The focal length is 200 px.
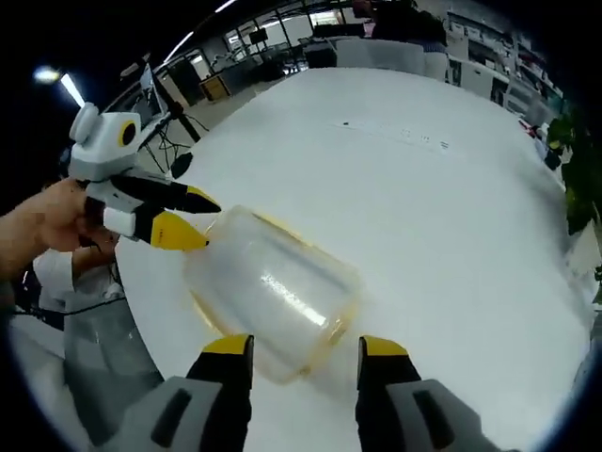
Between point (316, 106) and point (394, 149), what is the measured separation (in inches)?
11.28

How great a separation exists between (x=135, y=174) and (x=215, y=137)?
466 millimetres

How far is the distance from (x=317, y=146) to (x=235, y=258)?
25.6cm

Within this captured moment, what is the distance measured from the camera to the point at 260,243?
0.27 meters

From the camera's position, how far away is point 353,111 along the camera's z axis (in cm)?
40.2

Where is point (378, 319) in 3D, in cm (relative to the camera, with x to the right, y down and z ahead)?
(8.1, 8.4, 18.6)

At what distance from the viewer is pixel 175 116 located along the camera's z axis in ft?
1.86

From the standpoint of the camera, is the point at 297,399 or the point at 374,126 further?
the point at 374,126

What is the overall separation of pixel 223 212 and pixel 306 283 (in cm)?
20.2

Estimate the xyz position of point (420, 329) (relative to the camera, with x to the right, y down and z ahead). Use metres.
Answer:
(0.126, 0.094, 0.167)

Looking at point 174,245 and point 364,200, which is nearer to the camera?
point 174,245

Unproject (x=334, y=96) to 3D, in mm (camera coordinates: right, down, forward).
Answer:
(99, -431, 480)

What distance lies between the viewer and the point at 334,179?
29.8 cm

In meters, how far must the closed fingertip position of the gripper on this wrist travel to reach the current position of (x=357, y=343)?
0.09

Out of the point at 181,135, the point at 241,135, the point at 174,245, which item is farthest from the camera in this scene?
the point at 181,135

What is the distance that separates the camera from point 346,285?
0.21 metres

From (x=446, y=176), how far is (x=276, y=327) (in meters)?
0.33

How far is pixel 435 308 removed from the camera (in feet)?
0.56

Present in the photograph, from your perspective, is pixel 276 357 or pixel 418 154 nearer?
pixel 276 357

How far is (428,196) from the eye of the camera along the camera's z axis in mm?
239

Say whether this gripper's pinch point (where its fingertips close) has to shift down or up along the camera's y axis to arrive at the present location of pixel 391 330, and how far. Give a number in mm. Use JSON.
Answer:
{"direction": "down", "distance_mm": 38}

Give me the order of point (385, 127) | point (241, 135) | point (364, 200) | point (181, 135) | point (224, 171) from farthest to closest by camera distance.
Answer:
point (181, 135), point (241, 135), point (224, 171), point (385, 127), point (364, 200)

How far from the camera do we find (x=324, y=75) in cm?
64.5

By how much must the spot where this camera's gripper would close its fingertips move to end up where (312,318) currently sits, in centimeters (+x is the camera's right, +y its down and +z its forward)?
(0.1, 3.1, 7.8)

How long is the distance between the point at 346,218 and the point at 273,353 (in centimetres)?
19.0

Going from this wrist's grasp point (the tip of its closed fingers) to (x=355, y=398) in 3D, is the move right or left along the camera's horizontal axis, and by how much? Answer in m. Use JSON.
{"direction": "right", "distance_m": 0.043}

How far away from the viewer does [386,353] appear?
0.08 metres
